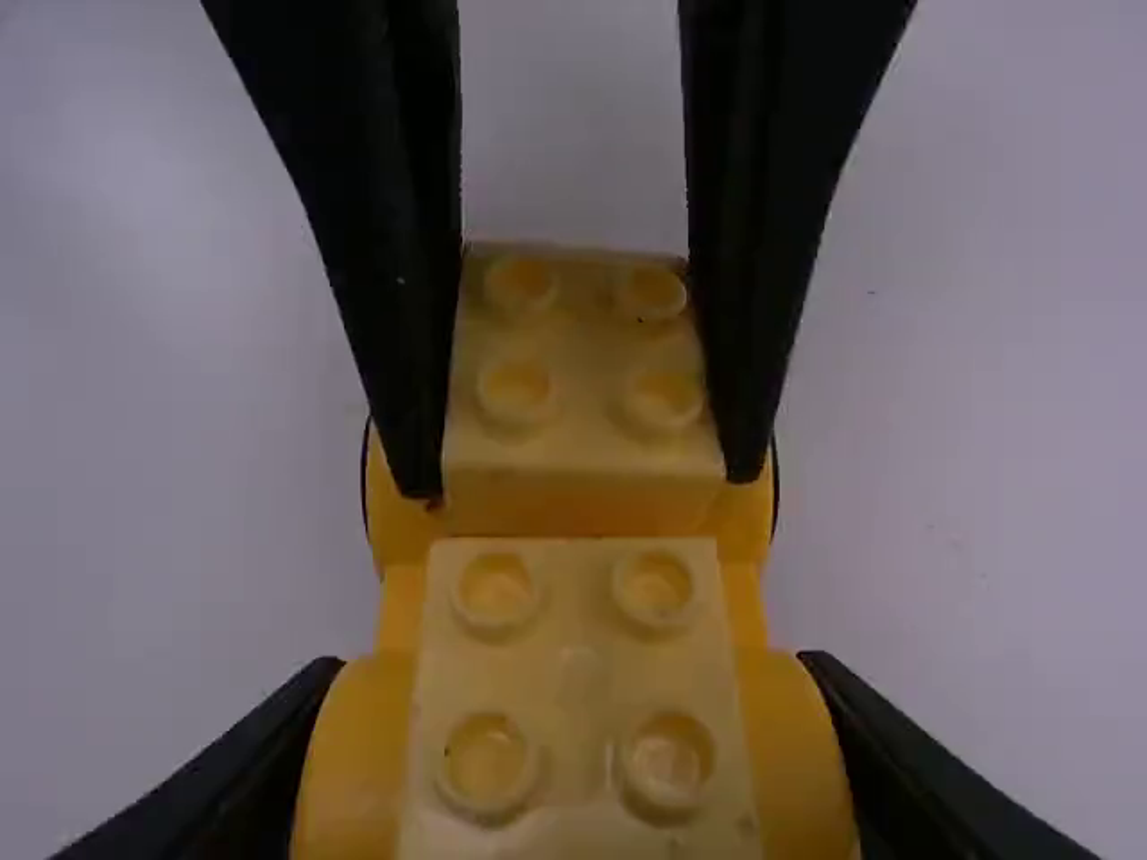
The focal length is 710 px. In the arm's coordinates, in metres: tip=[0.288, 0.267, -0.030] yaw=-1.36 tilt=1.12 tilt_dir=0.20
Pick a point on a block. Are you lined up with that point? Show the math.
Block: at (579, 733)
Going straight down, the gripper lands at: (580, 696)
Offset right in the picture ≈ -0.001 m
Offset up in the picture ≈ -0.013 m
Picture right, in the arm's axes = (cos(yaw), sin(yaw)) = (cos(-1.36), sin(-1.36)) = (0.209, -0.978)
Picture up, in the arm's axes = (-sin(yaw), cos(yaw)) = (0.978, 0.209)
Move = offset right · picture right + offset up · picture up = -0.001 · (0.209, -0.978) + (-0.013) · (0.978, 0.209) = (-0.013, -0.002) m
New position = tip + move = (0.288, 0.267) + (-0.013, -0.002) = (0.275, 0.265) m
Length of the move = √((-0.013)² + (-0.002)²) = 0.013 m
Lined up (within 0.02 m)? 0.013 < 0.02, so yes
